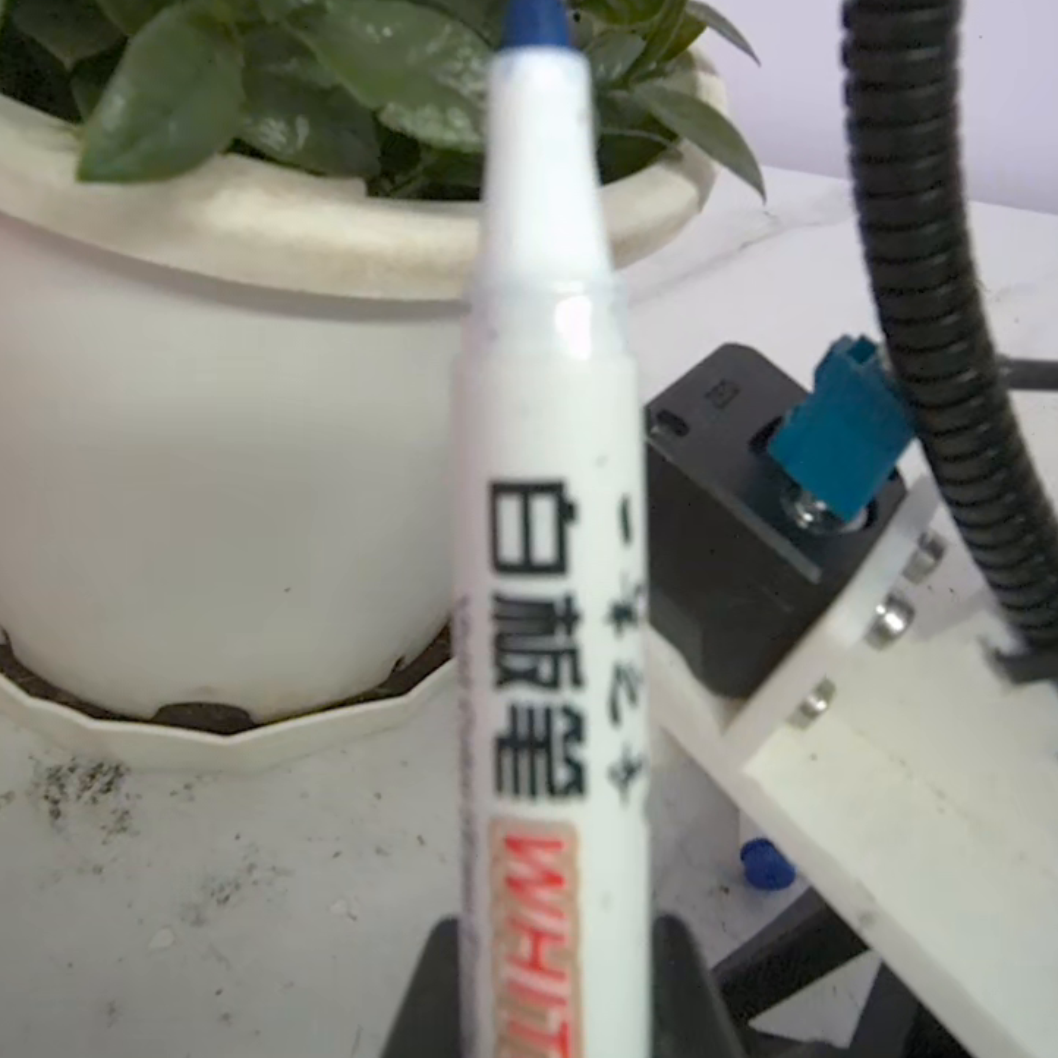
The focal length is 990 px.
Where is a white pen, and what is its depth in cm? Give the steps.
Position in the image: (548, 386)
Opposite edges: (454, 640), (642, 638)
Size in the image = √((642 − 454)² + (640 − 638)²) = 188 px
Physical size ≈ 1.3 cm
Distance from the camera = focal length × physical size / size in the image = 990 × 1.3 / 188 = 6.8 cm
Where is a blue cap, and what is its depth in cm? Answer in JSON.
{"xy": [538, 25], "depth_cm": 6.7}
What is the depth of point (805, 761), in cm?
12.1
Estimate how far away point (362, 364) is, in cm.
15.0
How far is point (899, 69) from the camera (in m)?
0.084
